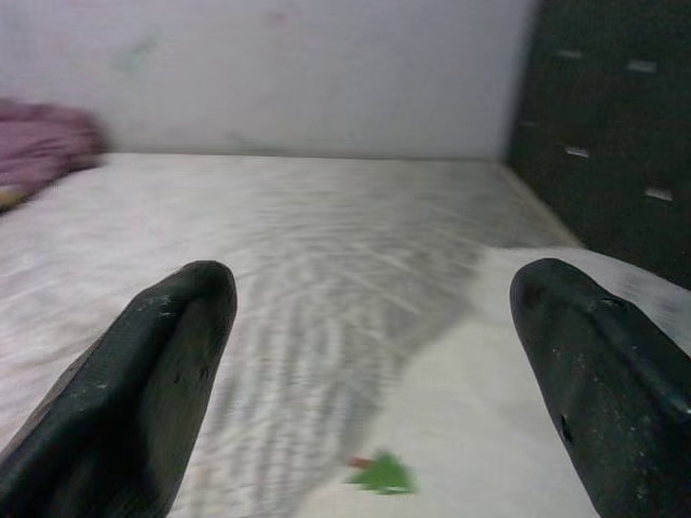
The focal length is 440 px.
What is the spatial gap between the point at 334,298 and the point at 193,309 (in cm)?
64.3

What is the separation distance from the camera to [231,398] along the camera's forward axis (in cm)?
53.4

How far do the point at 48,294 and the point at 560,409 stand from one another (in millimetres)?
821

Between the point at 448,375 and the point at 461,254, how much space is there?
48.5 centimetres

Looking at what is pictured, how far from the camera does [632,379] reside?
0.063m

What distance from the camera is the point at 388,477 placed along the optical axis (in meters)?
0.315

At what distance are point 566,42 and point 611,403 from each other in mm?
1100

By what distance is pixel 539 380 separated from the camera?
0.092 metres

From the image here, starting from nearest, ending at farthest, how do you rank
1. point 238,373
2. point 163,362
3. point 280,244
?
point 163,362 < point 238,373 < point 280,244

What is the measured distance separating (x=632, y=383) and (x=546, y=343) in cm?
2.5

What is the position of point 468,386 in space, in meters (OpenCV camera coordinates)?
(0.099, 0.109, 0.374)

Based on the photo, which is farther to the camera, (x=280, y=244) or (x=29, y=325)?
(x=280, y=244)

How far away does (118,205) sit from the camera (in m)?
1.000

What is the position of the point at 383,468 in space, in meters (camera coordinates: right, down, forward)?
(0.024, 0.154, 0.322)

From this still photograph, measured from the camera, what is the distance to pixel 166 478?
0.071m

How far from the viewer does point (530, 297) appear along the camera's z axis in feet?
0.313

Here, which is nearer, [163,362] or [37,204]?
[163,362]

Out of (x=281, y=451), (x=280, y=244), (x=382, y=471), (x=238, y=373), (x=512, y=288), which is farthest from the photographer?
(x=280, y=244)

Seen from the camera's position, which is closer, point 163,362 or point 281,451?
point 163,362

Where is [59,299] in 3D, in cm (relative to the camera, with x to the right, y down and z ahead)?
(-46.3, 6.6, 69.9)

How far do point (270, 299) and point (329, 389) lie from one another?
212mm

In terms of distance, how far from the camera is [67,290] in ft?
2.367

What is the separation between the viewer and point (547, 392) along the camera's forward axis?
0.088 m
